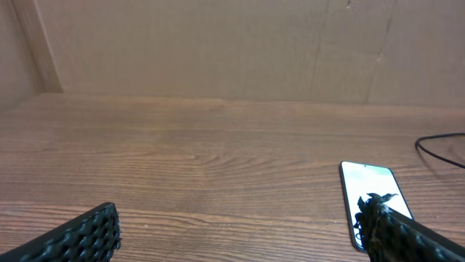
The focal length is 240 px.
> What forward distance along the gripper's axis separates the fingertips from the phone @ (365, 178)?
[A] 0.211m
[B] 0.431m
A
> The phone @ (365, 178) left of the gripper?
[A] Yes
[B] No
B
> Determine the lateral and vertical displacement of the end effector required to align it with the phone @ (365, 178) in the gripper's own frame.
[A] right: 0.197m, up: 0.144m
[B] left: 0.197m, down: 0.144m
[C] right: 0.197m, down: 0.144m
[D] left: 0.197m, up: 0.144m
C
